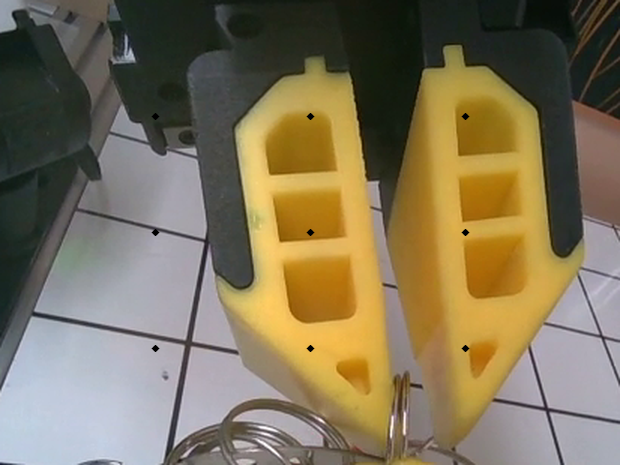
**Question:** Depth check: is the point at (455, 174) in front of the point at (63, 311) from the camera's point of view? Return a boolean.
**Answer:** true

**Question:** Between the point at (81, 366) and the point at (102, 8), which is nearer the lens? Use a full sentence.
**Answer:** Between the point at (81, 366) and the point at (102, 8), the nearer to the camera turns out to be the point at (81, 366).

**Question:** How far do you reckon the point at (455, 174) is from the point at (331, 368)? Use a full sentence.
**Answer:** The straight-line distance between the point at (455, 174) and the point at (331, 368) is 1.5 inches.

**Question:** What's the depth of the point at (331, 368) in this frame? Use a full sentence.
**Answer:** Looking through the camera, the point at (331, 368) is about 3.6 inches away.

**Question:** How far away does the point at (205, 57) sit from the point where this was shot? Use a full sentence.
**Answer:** From where the picture was taken, the point at (205, 57) is about 3.9 inches away.

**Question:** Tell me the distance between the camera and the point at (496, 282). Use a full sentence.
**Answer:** The point at (496, 282) has a depth from the camera of 4.1 inches.

